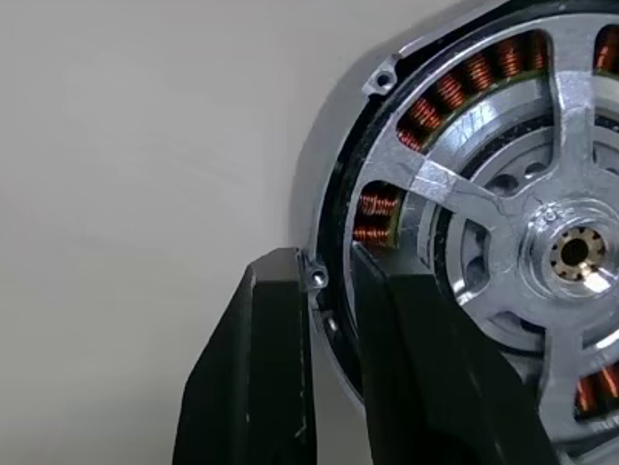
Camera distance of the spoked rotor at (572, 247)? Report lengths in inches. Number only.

4.7

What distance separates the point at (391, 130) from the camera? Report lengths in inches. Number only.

4.4

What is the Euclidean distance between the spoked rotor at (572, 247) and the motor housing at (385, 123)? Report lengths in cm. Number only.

4.3

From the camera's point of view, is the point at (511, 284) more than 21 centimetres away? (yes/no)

No

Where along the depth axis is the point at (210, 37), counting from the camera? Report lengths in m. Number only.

0.119

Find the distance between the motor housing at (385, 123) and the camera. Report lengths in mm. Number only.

110

